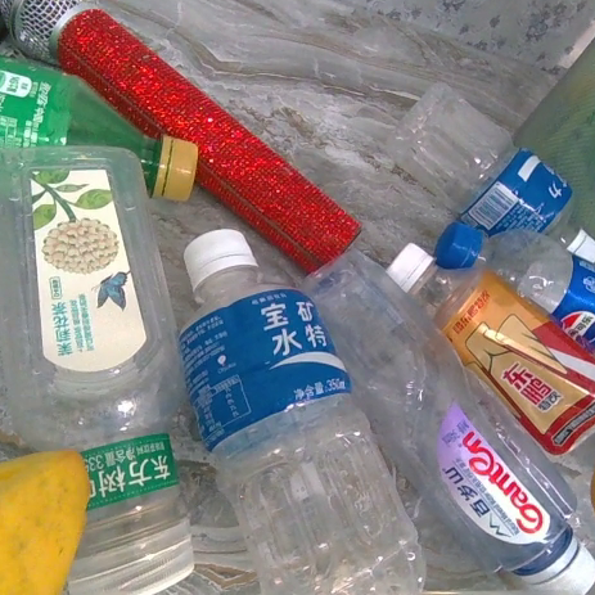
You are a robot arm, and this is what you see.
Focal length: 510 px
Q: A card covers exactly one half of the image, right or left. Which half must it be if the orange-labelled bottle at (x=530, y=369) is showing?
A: left
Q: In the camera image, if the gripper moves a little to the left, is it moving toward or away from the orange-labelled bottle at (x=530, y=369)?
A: away from
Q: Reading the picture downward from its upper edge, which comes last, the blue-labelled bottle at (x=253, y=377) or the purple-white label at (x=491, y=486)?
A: the purple-white label
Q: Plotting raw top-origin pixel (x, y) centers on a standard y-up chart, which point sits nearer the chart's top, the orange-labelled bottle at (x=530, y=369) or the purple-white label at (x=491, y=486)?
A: the purple-white label
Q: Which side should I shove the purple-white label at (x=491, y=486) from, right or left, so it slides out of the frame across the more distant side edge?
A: right
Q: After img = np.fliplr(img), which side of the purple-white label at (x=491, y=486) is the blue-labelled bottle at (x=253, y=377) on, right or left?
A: right
